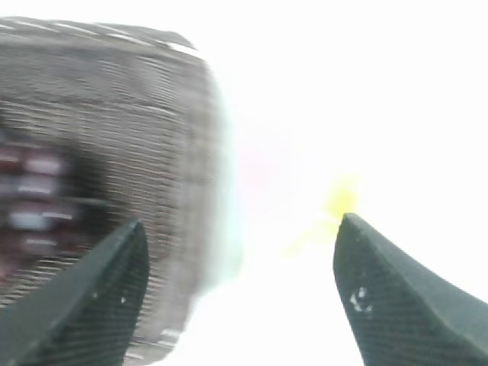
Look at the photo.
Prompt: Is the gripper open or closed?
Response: It is open.

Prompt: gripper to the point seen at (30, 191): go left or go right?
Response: Left

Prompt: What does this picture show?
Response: It shows a blurry close view of two dark gripper fingers over a bright white surface, beside a dark container with dark reddish items in it.

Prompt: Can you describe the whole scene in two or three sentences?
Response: A dark, woven-looking basket or tray holding dark reddish-purple items sits on the left over a very bright white surface. Two dark gripper fingers reach in from the bottom of the view. A faint yellow patch shows on the washed-out white area to the right.

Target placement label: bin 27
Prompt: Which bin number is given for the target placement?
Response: The target placement is bin 27.

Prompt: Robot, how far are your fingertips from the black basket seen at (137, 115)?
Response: Around 8.0 inches

